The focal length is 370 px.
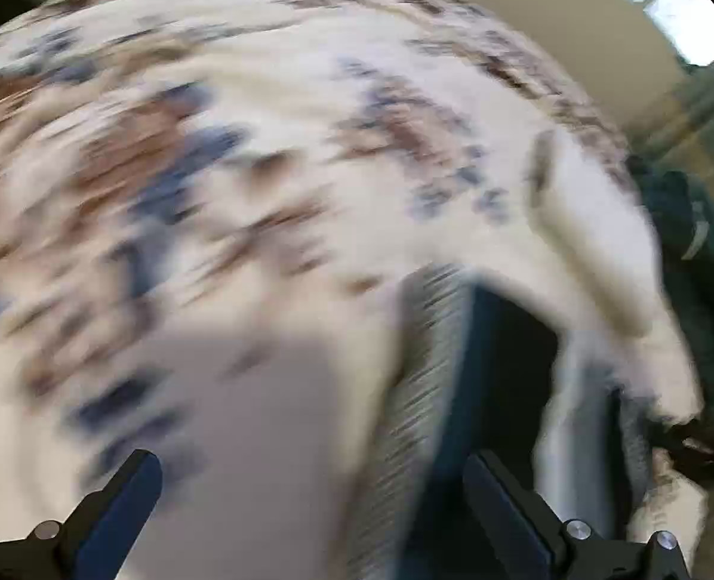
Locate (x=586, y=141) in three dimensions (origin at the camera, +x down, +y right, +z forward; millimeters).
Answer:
(-339, 503, 628)

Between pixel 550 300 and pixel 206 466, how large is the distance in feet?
1.018

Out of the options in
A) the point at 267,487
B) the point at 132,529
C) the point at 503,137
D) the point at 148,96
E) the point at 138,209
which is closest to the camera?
the point at 132,529

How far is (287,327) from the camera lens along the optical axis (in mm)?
182

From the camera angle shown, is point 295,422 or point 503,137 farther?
point 503,137

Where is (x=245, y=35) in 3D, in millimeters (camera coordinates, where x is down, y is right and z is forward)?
(-263, -100, 288)

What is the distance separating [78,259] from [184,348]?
77 mm

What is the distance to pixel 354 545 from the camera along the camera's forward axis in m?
0.146

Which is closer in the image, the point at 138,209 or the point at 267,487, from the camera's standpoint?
the point at 267,487

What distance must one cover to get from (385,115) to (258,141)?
0.137m

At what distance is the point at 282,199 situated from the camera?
0.217 metres

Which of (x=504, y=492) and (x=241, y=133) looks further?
(x=241, y=133)

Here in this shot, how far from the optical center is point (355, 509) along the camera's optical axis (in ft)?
0.509

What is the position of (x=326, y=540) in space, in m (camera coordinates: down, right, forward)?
(0.117, -0.012, 0.141)

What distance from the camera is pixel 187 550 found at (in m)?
0.112

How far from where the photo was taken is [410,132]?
0.316 metres

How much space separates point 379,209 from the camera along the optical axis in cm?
25.0

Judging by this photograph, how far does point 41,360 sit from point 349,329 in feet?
0.531

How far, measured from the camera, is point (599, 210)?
0.378 m

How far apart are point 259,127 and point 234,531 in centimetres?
25.0

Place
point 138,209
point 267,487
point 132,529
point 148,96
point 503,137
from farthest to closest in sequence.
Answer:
1. point 503,137
2. point 148,96
3. point 138,209
4. point 267,487
5. point 132,529

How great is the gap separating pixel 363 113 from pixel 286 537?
31.8cm

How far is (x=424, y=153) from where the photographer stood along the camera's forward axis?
1.016ft
